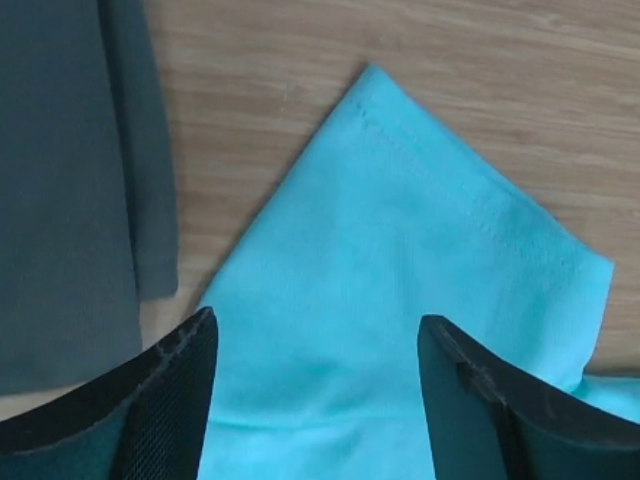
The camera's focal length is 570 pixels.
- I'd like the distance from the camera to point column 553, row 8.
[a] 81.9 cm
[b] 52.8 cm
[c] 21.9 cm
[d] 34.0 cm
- c
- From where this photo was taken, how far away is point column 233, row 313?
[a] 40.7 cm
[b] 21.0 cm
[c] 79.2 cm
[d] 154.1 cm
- b
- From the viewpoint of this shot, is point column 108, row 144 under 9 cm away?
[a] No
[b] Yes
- a
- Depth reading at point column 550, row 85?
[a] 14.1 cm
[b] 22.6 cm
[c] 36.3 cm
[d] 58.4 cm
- b
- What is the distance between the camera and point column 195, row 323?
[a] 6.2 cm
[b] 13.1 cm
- b
